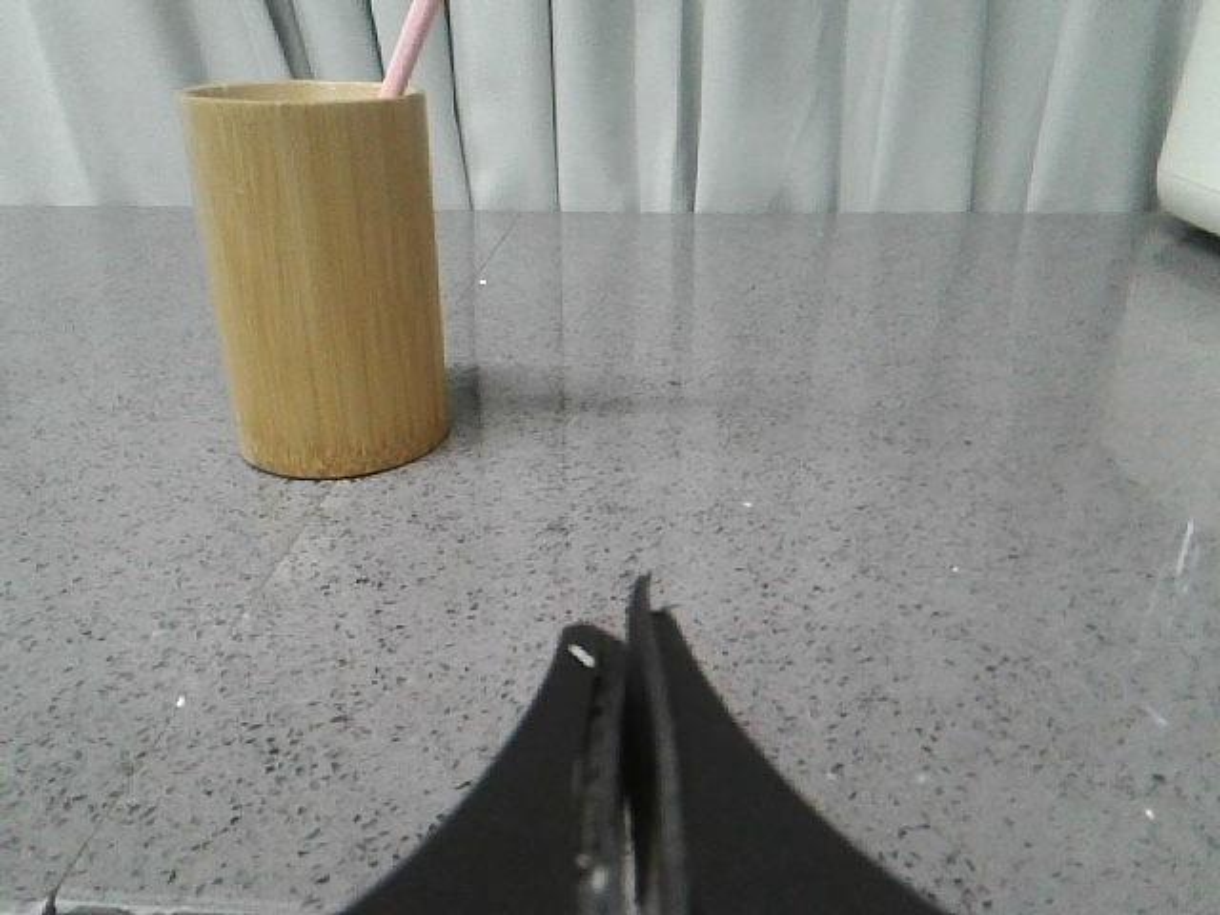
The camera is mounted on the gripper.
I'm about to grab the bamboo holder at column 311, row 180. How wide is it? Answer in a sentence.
To fit around the bamboo holder at column 311, row 180, the fingers should spread 7.5cm.
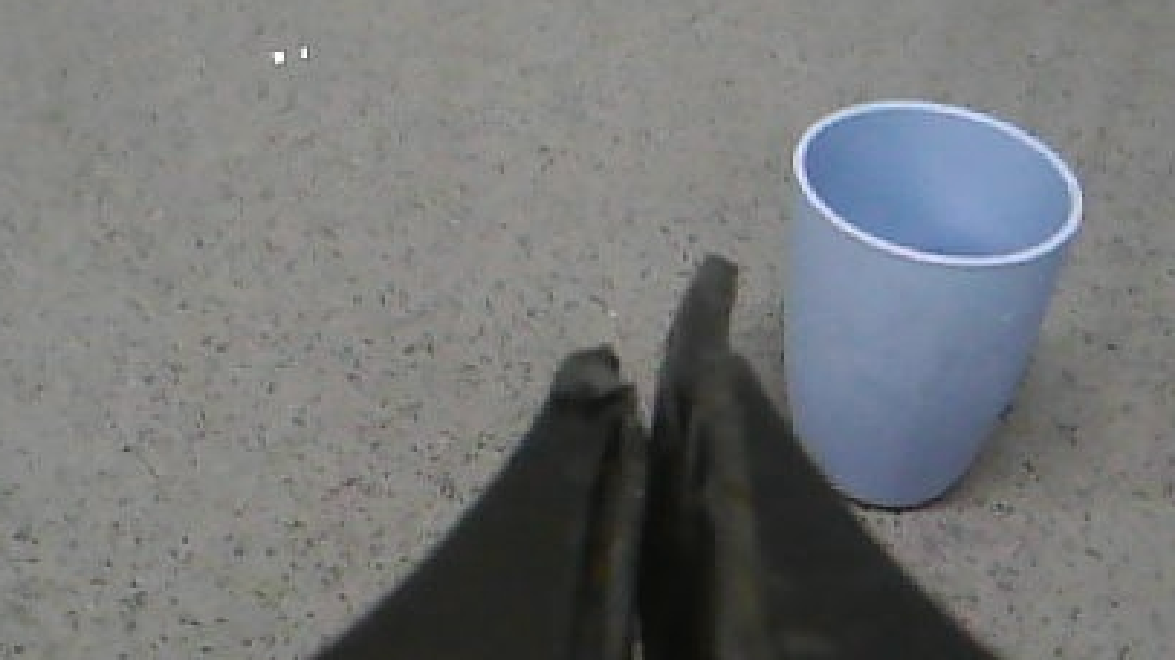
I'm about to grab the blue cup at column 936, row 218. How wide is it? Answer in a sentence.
To fit around the blue cup at column 936, row 218, the fingers should spread 6.9cm.
